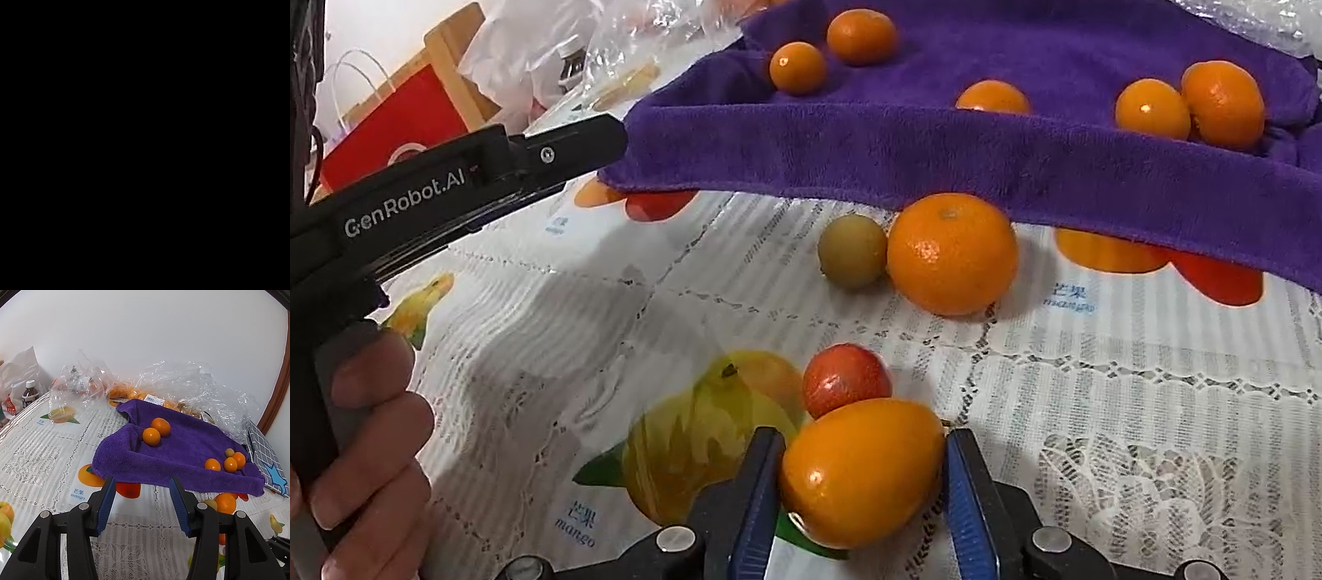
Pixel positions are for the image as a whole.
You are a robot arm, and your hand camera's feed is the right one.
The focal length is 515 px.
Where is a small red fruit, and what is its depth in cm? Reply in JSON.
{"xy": [846, 378], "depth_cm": 13.0}
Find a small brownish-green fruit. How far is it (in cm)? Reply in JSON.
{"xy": [852, 249], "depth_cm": 16.1}
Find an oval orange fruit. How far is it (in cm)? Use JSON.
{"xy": [862, 483], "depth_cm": 10.1}
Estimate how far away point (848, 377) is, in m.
0.13
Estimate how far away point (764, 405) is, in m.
0.15
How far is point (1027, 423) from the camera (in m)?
0.13
